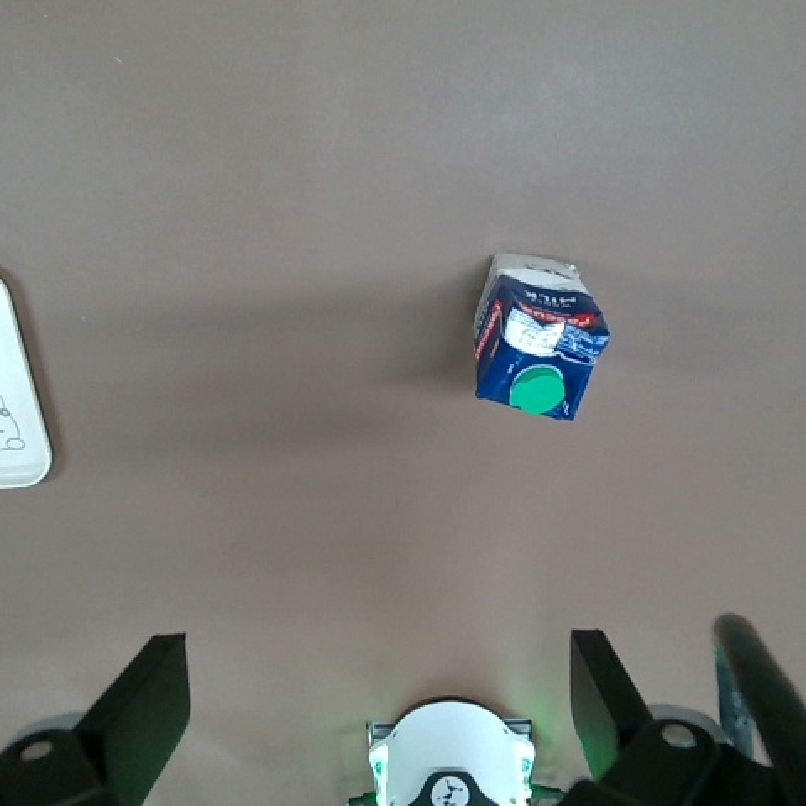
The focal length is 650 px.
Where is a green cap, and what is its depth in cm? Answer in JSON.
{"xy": [539, 390], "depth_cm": 40.6}
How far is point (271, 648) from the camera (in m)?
0.714
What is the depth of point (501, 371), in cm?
40.8
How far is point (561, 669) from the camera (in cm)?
71.2
